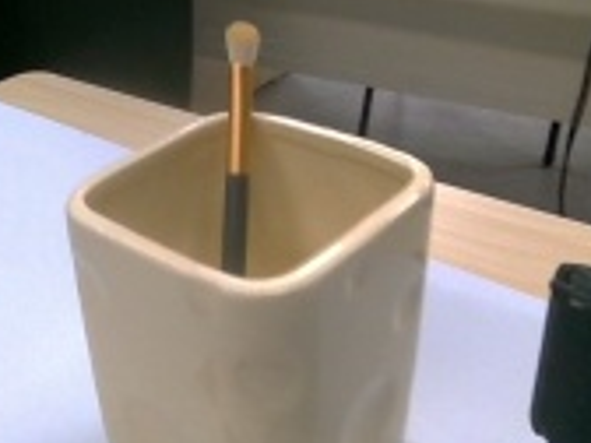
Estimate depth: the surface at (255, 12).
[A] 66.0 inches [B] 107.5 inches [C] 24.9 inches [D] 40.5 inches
[A] 66.0 inches
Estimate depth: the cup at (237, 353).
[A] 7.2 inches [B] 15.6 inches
[A] 7.2 inches
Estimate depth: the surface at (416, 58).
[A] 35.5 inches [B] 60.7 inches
[B] 60.7 inches
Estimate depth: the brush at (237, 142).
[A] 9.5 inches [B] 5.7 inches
[A] 9.5 inches
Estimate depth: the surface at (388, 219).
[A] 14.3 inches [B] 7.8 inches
[B] 7.8 inches
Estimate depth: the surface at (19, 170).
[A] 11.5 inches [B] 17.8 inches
[B] 17.8 inches
